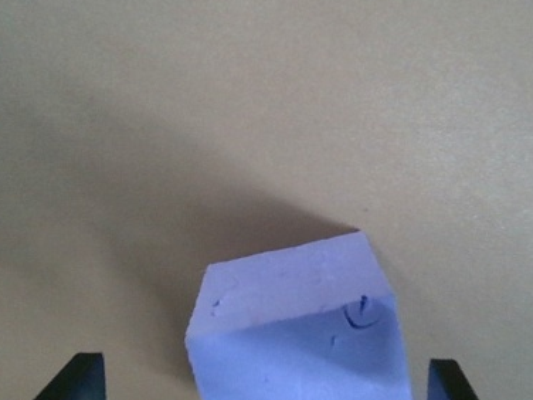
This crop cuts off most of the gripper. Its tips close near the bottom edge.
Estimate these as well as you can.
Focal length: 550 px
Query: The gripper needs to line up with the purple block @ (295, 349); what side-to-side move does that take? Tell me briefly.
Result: My estimate is 9 mm right.
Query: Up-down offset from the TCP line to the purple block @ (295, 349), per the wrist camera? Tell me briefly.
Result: Go 16 mm up.
